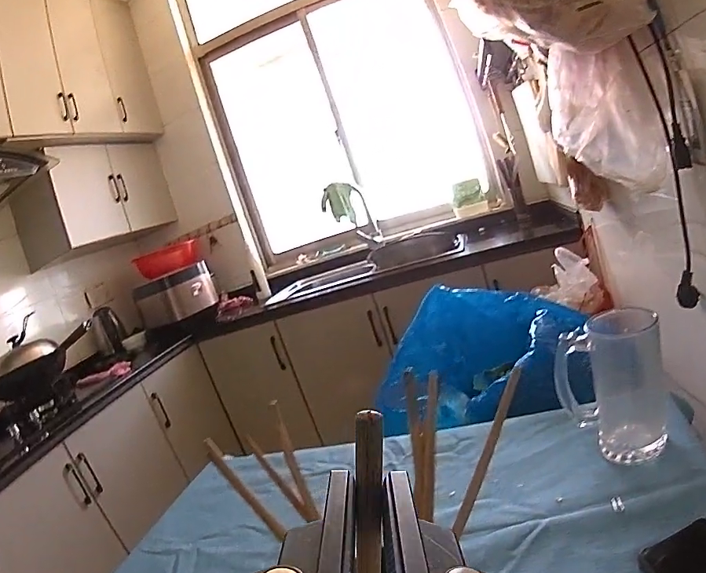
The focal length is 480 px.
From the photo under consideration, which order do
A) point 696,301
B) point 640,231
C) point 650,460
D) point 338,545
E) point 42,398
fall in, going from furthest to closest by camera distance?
point 42,398 > point 640,231 > point 696,301 > point 650,460 > point 338,545

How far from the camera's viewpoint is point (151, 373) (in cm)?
150.7

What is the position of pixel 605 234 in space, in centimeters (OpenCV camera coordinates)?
(62.8, -15.0, 109.3)

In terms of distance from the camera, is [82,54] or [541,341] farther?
[82,54]

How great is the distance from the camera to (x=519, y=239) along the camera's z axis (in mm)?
1465

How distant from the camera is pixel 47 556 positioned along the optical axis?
0.884 meters

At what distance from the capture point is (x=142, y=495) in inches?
50.49

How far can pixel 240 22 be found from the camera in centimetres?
210.3

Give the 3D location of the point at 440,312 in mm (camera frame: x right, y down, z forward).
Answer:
(158, 46, 867)

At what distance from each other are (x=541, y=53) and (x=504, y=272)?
2.817 ft

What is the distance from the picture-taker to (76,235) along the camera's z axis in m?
1.617

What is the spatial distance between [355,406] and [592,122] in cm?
131.5

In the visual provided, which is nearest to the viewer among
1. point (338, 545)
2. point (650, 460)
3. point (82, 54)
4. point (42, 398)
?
point (338, 545)

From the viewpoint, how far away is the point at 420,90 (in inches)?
78.29

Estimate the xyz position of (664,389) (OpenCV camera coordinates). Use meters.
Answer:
(0.324, 0.095, 0.417)

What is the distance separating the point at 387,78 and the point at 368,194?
0.540 metres

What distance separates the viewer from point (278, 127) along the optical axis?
2.192m

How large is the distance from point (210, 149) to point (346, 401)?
1.350 metres

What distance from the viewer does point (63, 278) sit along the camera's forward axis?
1844mm

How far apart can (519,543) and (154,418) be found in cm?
136.0

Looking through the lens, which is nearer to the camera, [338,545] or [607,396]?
[338,545]

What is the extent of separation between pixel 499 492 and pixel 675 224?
0.494 meters

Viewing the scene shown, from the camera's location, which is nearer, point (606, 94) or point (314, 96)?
point (606, 94)
